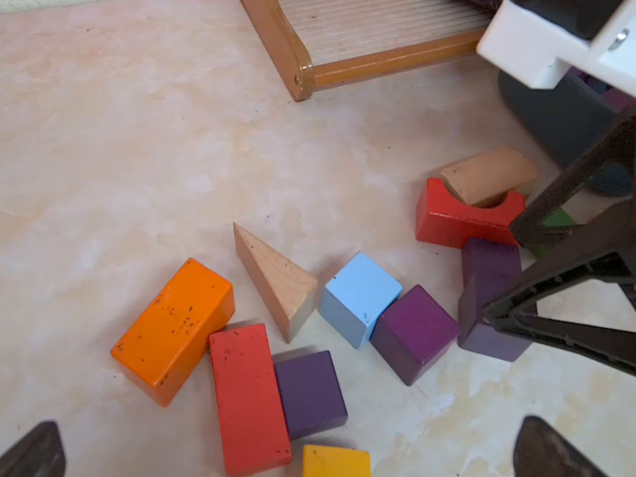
In the real world, how wide is the purple cube? Use a full sentence. Edge to edge, the purple cube spans 2.9 centimeters.
Quick one: depth of the purple cube? Use a full sentence. The z-distance from the camera to the purple cube is 21.1 centimeters.
How far does the red bar lie from the point of view of this shot? Use a full sentence. From the lens, the red bar is about 20.8 centimeters away.
